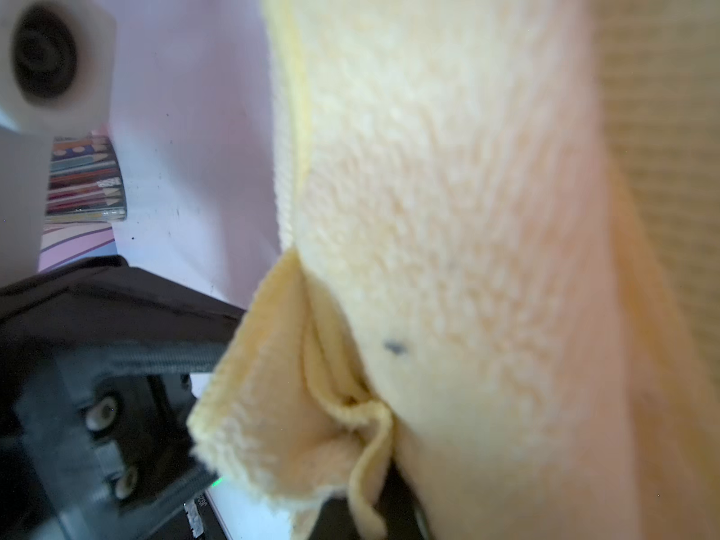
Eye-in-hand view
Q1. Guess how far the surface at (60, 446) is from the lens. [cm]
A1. roughly 8.3 centimeters

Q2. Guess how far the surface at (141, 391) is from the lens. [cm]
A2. roughly 9.8 centimeters

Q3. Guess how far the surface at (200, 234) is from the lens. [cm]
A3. roughly 18.1 centimeters

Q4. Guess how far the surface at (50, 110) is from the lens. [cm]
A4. roughly 7.9 centimeters

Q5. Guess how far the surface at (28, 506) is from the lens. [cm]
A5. roughly 8.5 centimeters

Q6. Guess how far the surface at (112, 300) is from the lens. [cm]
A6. roughly 9.4 centimeters

